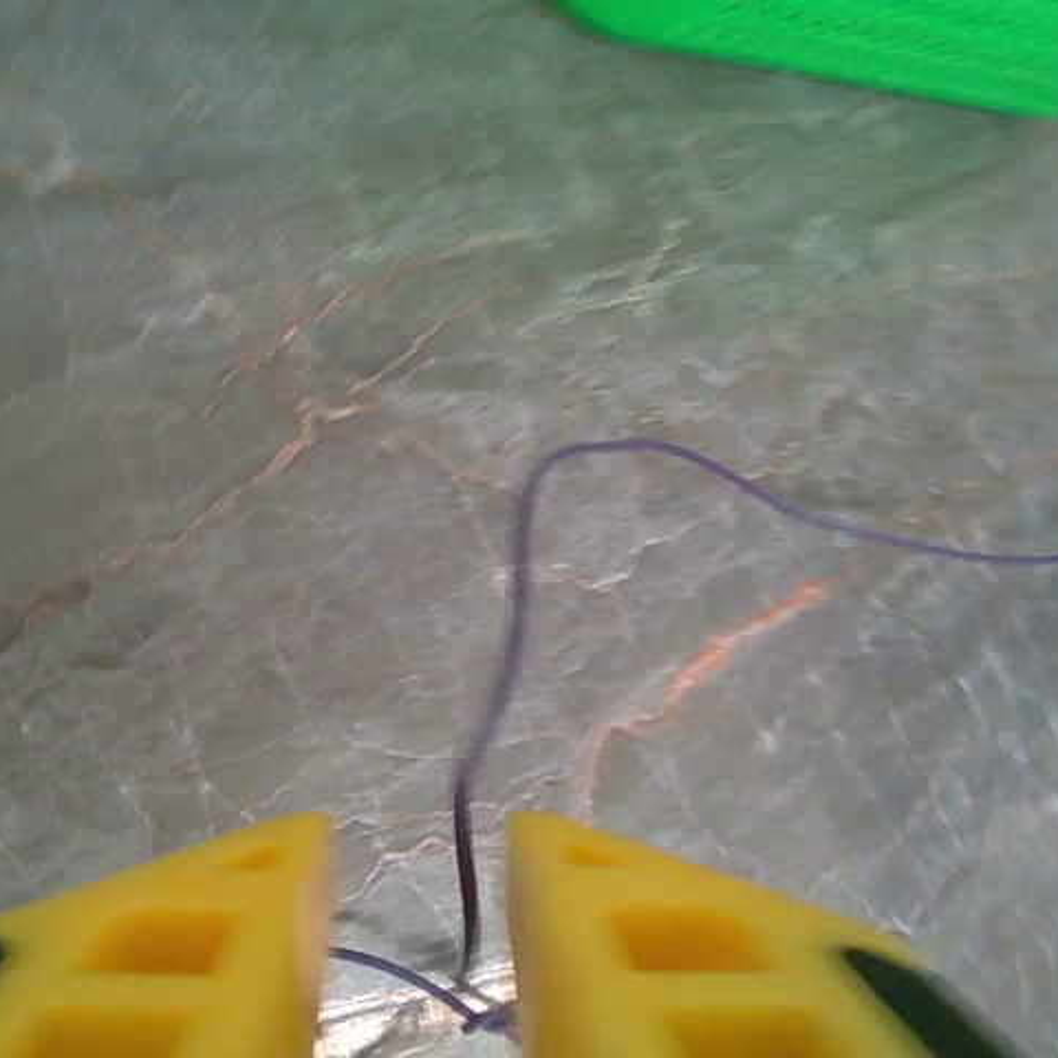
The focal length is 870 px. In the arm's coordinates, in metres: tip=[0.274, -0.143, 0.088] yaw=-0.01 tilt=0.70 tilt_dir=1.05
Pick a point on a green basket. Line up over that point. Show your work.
Green basket: at (1021, 56)
Where the gripper would land: (267, 769)
Error right in the picture ≈ 0.171 m
Error up in the picture ≈ 0.163 m
Picture right, in the arm's axes = (cos(yaw), sin(yaw)) = (cos(-0.01), sin(-0.01)) = (1.000, -0.010)
Picture up, in the arm's axes = (-sin(yaw), cos(yaw)) = (0.010, 1.000)
Move = error right × picture right + error up × picture up = 0.171 × (1.000, -0.010) + 0.163 × (0.010, 1.000) = (0.173, 0.161) m
Goal = tip + move = (0.274, -0.143) + (0.173, 0.161) = (0.447, 0.018) m
Length of the move = √(0.173² + 0.161²) = 0.236 m
Already lined up (within 0.02 m)? 0.236 ≥ 0.02, so no
